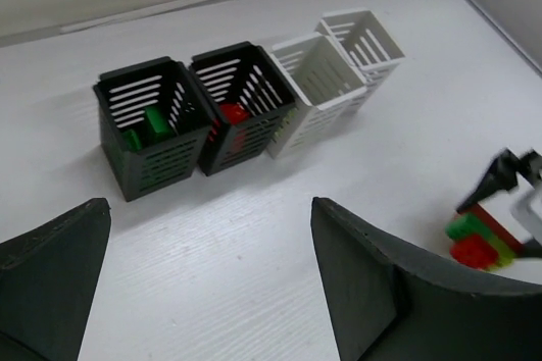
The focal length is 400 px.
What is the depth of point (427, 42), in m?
0.648
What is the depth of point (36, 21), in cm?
49.2
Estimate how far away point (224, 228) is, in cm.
41.4
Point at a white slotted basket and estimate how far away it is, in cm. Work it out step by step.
Location: (355, 30)
Opposite edges: (349, 10), (376, 88)
Size in pixels = √((376 − 349)² + (88 − 10)²) = 83 px
Actual size ≈ 9.8 cm
Distance from the camera = focal length × actual size / size in pixels = 400 × 9.8 / 83 = 47.2 cm
